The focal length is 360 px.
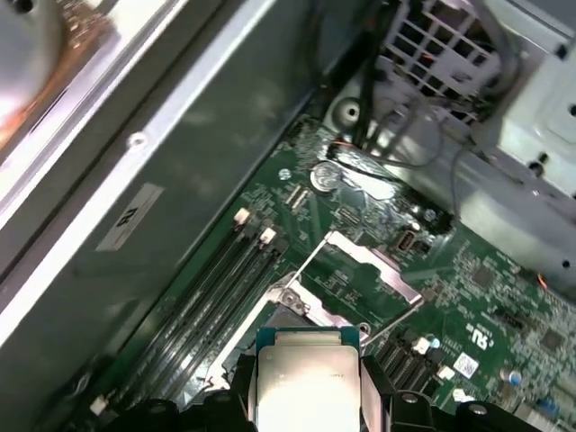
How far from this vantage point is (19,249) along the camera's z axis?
3.45 inches

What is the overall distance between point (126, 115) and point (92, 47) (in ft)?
0.76

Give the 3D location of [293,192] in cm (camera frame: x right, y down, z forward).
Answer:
(0.4, -1.9, 24.1)

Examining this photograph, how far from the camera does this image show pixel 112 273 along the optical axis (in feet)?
0.49

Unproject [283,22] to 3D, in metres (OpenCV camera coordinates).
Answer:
(-0.002, -0.076, 0.136)

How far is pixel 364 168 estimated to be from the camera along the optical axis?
9.54 inches

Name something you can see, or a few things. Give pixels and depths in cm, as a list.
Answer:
- cover (379, 269): 23.4 cm

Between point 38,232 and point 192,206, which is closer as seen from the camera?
point 38,232

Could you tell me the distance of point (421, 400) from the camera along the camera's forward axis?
104 mm

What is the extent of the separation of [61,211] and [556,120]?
0.20 m

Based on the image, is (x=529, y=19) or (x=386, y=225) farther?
(x=386, y=225)

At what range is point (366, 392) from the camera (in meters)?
0.13

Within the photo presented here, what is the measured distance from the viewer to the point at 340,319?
219mm

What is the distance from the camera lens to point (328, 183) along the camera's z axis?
23.5 centimetres

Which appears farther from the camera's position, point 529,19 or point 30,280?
point 529,19

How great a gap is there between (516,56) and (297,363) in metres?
0.17

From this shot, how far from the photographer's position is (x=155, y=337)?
0.756ft

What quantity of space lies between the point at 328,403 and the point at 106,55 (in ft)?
0.94
